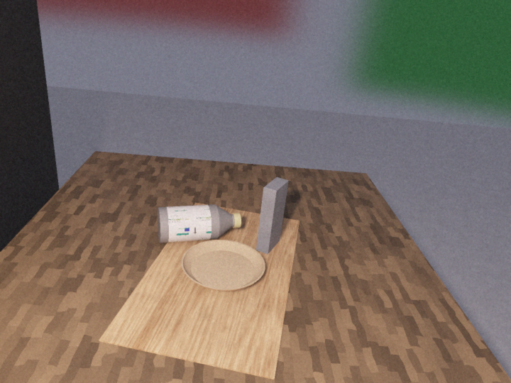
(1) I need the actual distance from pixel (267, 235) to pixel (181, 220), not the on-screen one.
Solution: 16.4 centimeters
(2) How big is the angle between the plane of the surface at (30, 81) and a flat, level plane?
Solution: 90°
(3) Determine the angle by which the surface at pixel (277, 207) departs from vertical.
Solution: 0°
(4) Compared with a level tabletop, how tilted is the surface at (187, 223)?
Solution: 60°
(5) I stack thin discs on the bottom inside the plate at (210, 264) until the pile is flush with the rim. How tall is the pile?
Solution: 1.3 centimeters
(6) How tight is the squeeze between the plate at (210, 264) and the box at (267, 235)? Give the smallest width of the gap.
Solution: 1.9 centimeters
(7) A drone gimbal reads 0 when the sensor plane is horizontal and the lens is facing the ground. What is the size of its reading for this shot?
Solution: 65°
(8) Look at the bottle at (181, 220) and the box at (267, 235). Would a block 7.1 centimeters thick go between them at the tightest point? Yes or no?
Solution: No
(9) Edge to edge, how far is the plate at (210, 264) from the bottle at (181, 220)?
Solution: 0.8 centimeters
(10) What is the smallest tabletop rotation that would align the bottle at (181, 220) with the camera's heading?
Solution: 70°
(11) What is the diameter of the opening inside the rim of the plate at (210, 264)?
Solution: 14.2 centimeters
